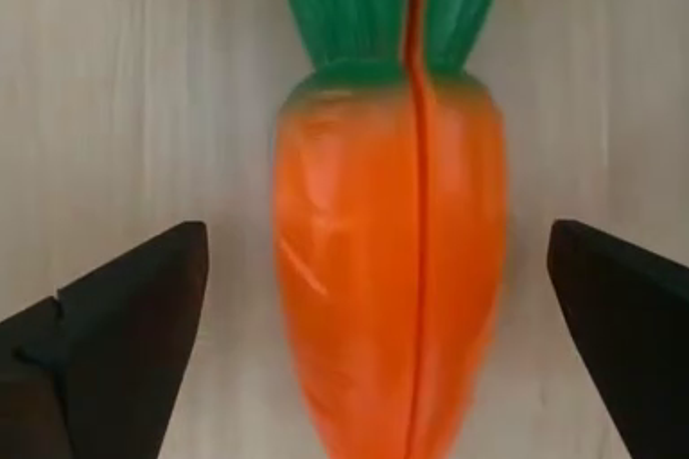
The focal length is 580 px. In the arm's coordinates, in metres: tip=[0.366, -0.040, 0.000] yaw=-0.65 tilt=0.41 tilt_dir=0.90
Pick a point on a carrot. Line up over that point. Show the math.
Carrot: at (392, 269)
Spot straight below the gripper: (385, 250)
Gap right in the image ≈ -0.001 m
Gap up in the image ≈ 0.000 m
Image right, in the arm's axes = (cos(yaw), sin(yaw)) = (cos(-0.65), sin(-0.65)) = (0.796, -0.605)
Image up, in the arm's axes = (-sin(yaw), cos(yaw)) = (0.605, 0.796)
Move = gap right × image right + gap up × image up = -0.001 × (0.796, -0.605) + 0.000 × (0.605, 0.796) = (-0.001, 0.001) m
Target = tip + move = (0.366, -0.040) + (-0.001, 0.001) = (0.365, -0.039) m
Distance to move = √((-0.001)² + 0.001²) = 0.001 m
Lined up before moving (within 0.02 m)? 0.001 < 0.02, so yes
